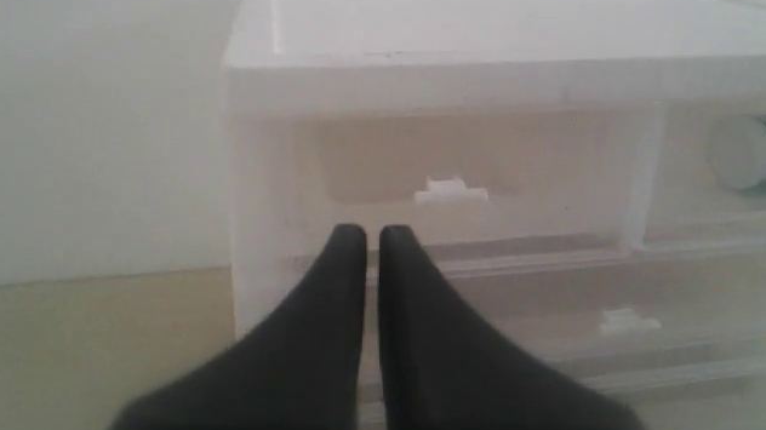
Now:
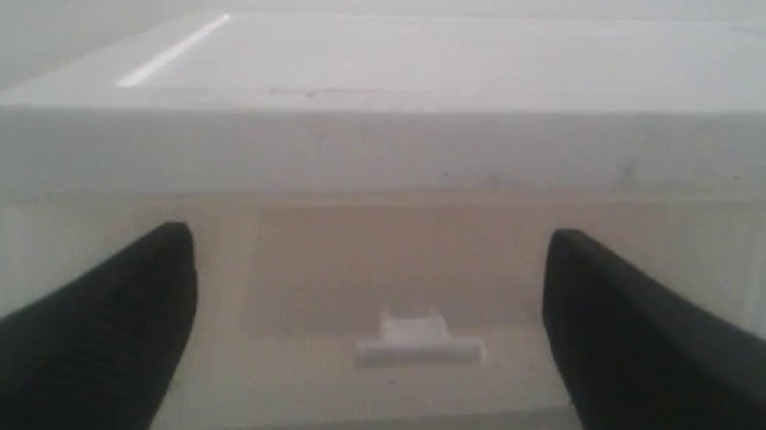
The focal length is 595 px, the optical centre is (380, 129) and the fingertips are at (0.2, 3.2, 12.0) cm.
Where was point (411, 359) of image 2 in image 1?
[445, 203]
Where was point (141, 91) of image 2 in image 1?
[294, 54]
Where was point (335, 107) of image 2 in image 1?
[407, 61]
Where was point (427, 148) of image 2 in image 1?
[456, 82]
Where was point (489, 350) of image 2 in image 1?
[489, 196]
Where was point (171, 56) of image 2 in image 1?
[276, 28]
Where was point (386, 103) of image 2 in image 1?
[433, 58]
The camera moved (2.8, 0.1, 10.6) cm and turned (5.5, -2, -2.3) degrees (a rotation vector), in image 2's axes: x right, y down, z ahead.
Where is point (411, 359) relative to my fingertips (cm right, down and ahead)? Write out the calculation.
Match in image 1: (445, 203)
Lens distortion: small
Corrected for the turn = (445, 203) rotated by (-5.5, 2, 2.3) degrees = (463, 265)
Disparity in y = 265 - 359 = -94 px
Pixels from centre = 265 - 129 = 136 px
Depth = (focal length × move down - pixels from centre × move ahead) / disparity = (595 × 0.1 - 136 × 10.6) / (-94) = (59.5 - 1441.6) / (-94) = -1382.1 / (-94) = 14.7 cm
Right of the camera = (x - centre x) × depth / focal length = (411 - 380) × 14.7 / 595 = 0.8 cm
Down from the camera = (y - centre y) × depth / focal length = (359 - 129) × 14.7 / 595 = 5.7 cm
Offset = (right, down, depth) - fingertips = (0.8, 5.7, 14.7) - (0.2, 3.2, 12.0) = (0.6, 2.5, 2.7) cm
Is that point where the fingertips would close? no
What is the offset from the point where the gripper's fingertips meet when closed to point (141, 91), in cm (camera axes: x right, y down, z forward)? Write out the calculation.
Match in image 1: (294, 54)
Lens distortion: small
Corrected for the turn = (294, 54) rotated by (-5.5, 2, 2.3) degrees = (318, 109)
Disparity in x = 318 - 141 = 177 px
Pixels from centre = 318 - 380 = -62 px
Depth = (focal length × move right - pixels from centre × move ahead) / disparity = (595 × 2.8 - (-62) × 10.6) / 177 = (1666 - (-657.2)) / 177 = 2323.2 / 177 = 13.1 cm
Right of the camera = (x - centre x) × depth / focal length = (141 - 380) × 13.1 / 595 = -5.3 cm
Down from the camera = (y - centre y) × depth / focal length = (91 - 129) × 13.1 / 595 = -0.8 cm
Offset = (right, down, depth) - fingertips = (-5.3, -0.8, 13.1) - (0.2, 3.2, 12.0) = (-5.5, -4.0, 1.1) cm
Is that point where the fingertips would close? no
